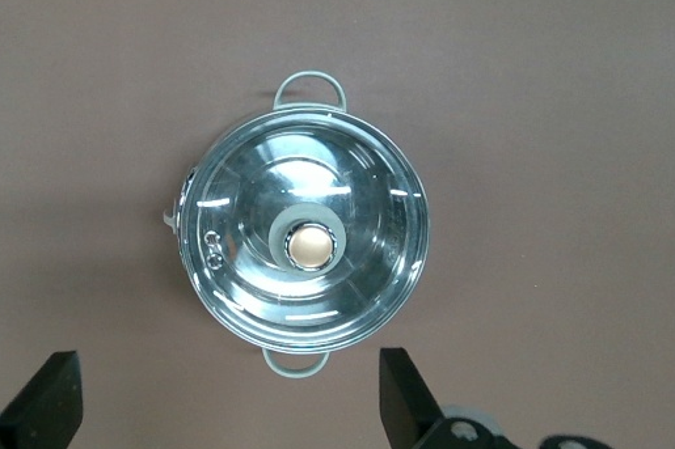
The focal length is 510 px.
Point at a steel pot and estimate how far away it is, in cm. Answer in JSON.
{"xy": [303, 244], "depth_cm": 44.2}
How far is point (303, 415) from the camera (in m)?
0.641
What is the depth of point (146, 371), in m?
0.632
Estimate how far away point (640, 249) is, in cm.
63.2
